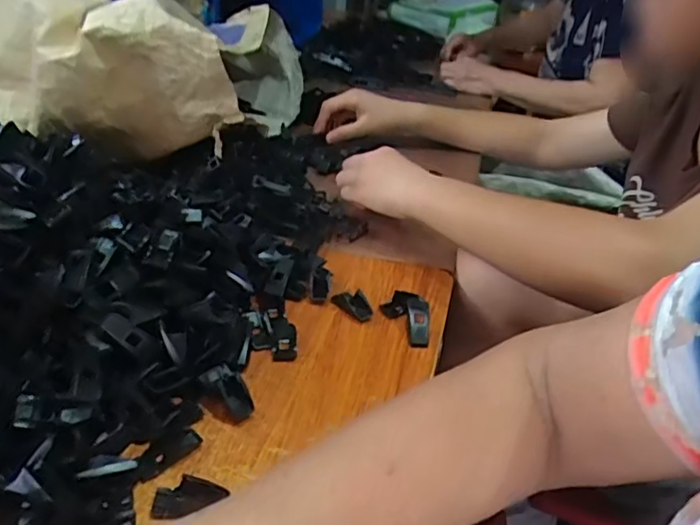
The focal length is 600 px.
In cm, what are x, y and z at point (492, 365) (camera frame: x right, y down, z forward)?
(7.6, 5.5, 31.7)

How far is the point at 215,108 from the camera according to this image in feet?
2.167

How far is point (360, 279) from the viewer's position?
1.860 ft

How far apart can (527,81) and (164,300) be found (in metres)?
1.022

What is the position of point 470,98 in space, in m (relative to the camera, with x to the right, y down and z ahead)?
(0.277, -0.378, 1.376)

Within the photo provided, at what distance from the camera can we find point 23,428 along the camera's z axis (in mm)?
342

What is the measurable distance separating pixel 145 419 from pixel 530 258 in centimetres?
31.1

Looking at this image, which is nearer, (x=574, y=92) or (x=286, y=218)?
(x=286, y=218)

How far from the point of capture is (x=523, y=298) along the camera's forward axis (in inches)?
20.44

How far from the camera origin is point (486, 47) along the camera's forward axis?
66.84 inches

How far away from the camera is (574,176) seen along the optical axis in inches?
44.38

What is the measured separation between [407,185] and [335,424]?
0.273m

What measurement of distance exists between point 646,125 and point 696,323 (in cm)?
70.0

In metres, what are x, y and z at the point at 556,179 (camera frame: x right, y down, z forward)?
(0.391, -0.158, 1.135)

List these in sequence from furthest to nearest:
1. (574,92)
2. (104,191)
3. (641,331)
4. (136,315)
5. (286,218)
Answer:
1. (574,92)
2. (286,218)
3. (104,191)
4. (136,315)
5. (641,331)

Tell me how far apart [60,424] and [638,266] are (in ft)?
1.312

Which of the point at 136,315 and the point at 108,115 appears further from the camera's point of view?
the point at 108,115

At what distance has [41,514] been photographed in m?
0.305

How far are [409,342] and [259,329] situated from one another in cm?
12.3

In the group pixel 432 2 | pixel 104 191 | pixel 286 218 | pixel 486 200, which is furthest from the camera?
pixel 432 2

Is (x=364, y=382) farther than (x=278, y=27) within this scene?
No

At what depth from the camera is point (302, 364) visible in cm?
45.3

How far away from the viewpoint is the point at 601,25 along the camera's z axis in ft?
4.078
